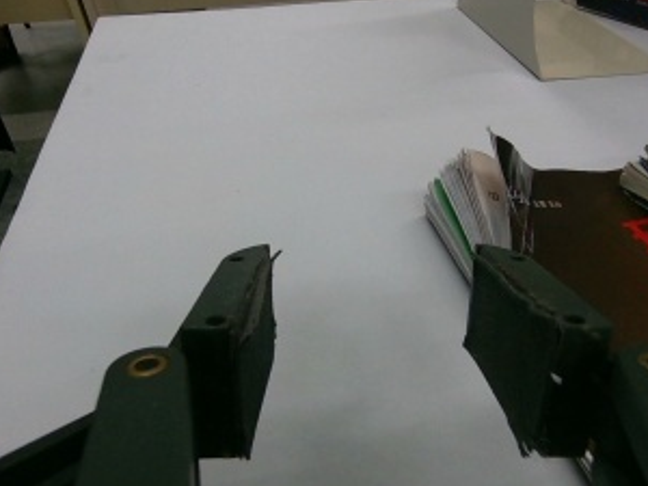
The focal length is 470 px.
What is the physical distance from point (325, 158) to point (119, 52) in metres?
0.180

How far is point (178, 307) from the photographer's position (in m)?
0.153

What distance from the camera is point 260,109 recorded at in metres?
0.248

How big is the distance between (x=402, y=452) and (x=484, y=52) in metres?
0.264

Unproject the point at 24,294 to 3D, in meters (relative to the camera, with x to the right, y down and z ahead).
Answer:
(-0.101, 0.017, 0.159)

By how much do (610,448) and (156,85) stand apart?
27.4cm

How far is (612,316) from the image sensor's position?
0.141 metres

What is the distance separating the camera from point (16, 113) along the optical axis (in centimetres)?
161.1

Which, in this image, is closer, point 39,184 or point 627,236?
point 627,236

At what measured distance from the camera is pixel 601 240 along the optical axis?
16.3 centimetres

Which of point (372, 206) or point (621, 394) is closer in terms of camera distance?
point (621, 394)

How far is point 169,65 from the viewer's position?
289mm

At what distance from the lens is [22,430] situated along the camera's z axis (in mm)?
124

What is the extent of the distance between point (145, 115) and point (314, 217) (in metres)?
0.121

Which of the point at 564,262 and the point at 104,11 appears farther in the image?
the point at 104,11

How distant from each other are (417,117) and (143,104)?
146 millimetres

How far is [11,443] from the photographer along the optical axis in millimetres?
115

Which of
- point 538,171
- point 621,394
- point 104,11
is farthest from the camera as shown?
point 104,11

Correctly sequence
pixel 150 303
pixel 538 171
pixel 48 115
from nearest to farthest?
pixel 150 303, pixel 538 171, pixel 48 115

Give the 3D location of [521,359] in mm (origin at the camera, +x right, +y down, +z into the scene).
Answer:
(33, 19, 76)

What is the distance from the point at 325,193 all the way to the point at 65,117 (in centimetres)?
15.0

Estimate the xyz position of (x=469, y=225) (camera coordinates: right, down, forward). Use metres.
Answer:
(0.047, -0.006, 0.151)

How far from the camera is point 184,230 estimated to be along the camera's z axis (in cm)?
18.1
